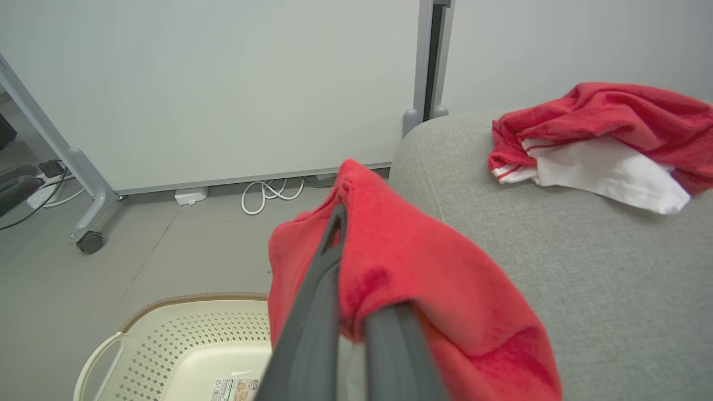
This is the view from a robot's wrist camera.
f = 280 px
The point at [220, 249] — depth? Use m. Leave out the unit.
0.728
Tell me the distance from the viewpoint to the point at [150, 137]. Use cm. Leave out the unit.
72.7
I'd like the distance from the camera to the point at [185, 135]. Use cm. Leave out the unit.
73.1
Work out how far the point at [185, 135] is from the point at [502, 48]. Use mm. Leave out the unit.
834
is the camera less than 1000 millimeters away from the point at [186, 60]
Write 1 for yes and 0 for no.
1
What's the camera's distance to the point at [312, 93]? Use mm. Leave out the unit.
676
